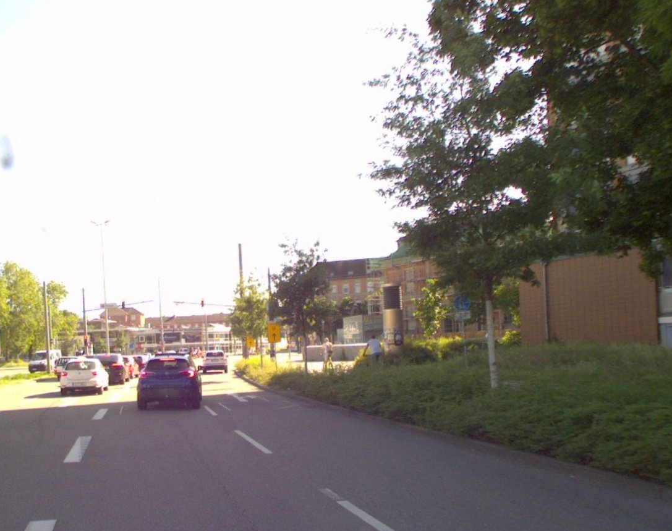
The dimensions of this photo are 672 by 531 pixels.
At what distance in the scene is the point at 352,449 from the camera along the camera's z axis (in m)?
9.30

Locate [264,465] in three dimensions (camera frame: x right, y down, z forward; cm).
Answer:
(-98, 266, 786)

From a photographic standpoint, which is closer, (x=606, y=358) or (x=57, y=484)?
(x=57, y=484)

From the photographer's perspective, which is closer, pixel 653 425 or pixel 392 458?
pixel 653 425

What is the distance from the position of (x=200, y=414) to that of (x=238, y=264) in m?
38.9

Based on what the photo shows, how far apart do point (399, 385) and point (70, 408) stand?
31.4ft

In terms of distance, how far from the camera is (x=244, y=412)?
1504cm

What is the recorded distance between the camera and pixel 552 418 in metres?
8.26

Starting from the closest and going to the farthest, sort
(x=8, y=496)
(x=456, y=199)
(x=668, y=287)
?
(x=8, y=496), (x=456, y=199), (x=668, y=287)

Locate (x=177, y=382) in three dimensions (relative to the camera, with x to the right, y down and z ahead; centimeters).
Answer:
(-432, 310, 1556)

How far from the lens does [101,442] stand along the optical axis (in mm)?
9545

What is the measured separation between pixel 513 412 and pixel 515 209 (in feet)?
10.3

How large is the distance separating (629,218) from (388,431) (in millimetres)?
8042

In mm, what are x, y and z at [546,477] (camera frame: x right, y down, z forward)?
(2344, 2429, 7318)

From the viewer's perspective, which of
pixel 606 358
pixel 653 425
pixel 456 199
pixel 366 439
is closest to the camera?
pixel 653 425

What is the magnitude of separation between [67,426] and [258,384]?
48.6 ft

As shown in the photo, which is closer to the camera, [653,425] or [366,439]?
[653,425]

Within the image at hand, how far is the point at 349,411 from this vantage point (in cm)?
1434

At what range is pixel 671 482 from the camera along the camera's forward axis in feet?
21.5

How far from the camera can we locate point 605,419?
7.40 m

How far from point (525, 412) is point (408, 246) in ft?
11.7

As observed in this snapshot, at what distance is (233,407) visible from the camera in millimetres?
16333

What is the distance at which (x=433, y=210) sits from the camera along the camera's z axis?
10.3 metres
